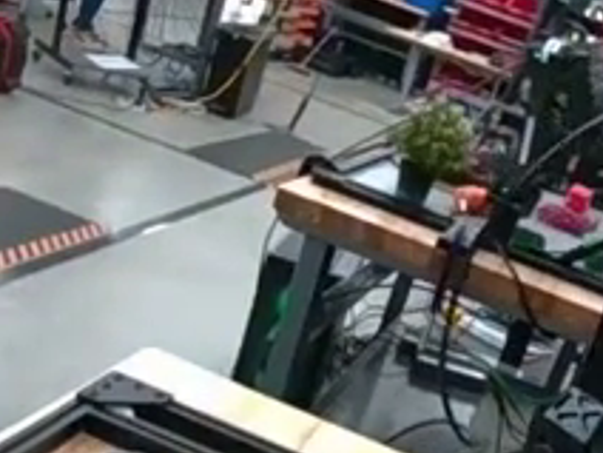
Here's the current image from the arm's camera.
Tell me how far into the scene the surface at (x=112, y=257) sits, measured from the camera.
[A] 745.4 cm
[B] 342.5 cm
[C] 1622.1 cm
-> [B]
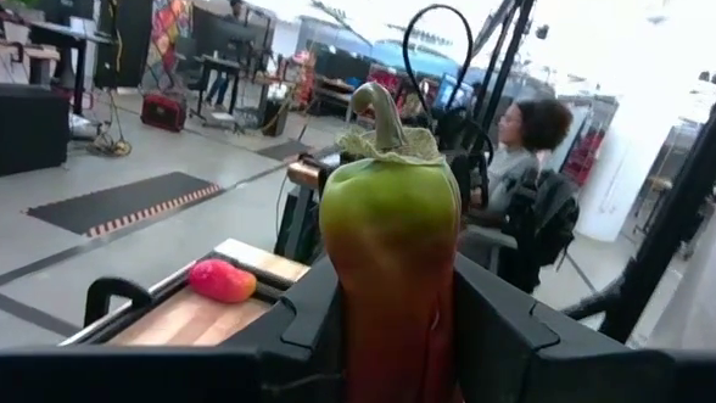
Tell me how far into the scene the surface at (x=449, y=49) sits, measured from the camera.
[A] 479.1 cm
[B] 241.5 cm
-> [A]
